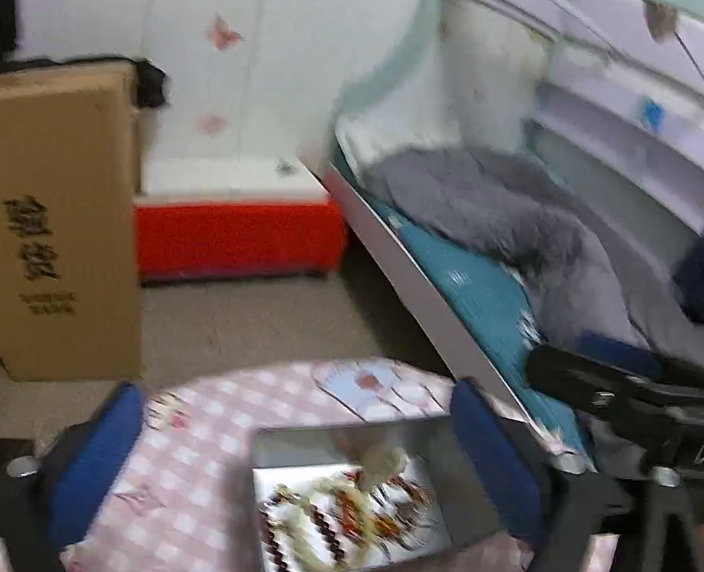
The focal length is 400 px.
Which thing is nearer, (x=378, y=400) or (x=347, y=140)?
(x=378, y=400)

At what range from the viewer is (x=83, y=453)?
0.225 ft

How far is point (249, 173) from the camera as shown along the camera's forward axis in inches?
53.45

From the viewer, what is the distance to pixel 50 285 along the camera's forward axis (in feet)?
2.384

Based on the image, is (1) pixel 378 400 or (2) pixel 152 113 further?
(2) pixel 152 113

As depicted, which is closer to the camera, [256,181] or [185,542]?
[185,542]

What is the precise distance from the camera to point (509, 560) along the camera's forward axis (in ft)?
0.770

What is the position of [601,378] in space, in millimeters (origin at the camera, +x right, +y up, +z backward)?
(88, -32, -115)

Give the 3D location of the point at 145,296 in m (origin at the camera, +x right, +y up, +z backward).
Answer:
(-0.725, -0.041, -1.268)

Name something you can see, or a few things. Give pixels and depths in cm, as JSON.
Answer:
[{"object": "desk", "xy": [192, 551], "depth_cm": 19.3}]

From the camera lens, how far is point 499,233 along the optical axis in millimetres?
1146

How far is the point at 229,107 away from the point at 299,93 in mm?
275

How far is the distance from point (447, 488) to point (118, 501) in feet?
0.750

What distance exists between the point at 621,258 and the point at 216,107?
153.8 centimetres

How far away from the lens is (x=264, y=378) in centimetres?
31.9

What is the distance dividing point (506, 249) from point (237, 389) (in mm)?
1043

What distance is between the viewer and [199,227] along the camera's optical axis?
46.86 inches

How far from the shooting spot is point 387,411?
0.322m
